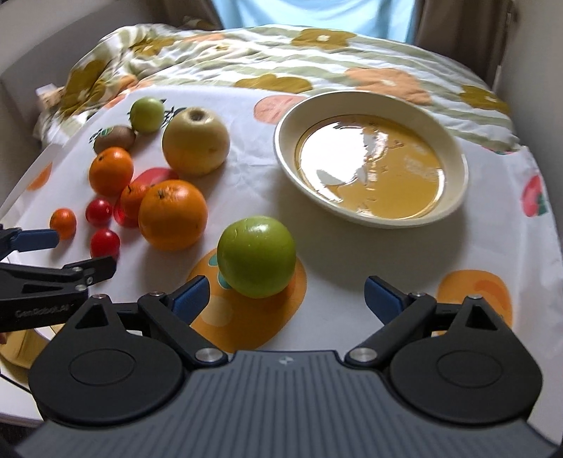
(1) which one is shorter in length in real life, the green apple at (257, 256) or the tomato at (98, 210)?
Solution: the tomato
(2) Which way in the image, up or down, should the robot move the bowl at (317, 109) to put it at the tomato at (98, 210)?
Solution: down
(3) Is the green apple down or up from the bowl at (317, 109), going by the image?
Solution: down
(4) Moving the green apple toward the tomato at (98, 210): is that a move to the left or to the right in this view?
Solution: left
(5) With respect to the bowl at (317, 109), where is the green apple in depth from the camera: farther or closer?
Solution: closer
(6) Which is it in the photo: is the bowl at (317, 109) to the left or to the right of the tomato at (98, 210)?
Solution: right
